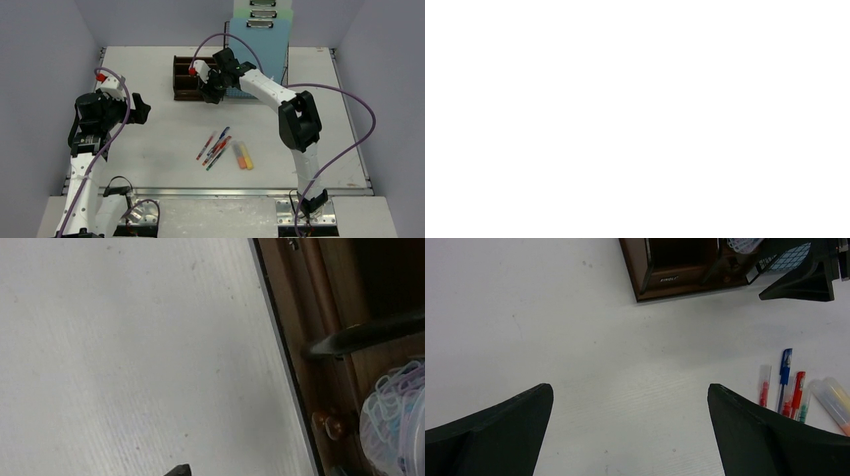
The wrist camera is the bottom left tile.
Question: My fingers vs the black pen near x=407, y=319: how far apart, left to right? Answer in a sentence.
Answer: Seen from the wrist camera, the black pen near x=407, y=319 is offset from the fingertips by 0.054 metres to the right.

Question: tcp to the black pen near x=407, y=319 along the approach axis, how far
Answer in a sentence.
Answer: In the pointing direction, the distance still to close between the jaws and the black pen near x=407, y=319 is 0.036 metres.

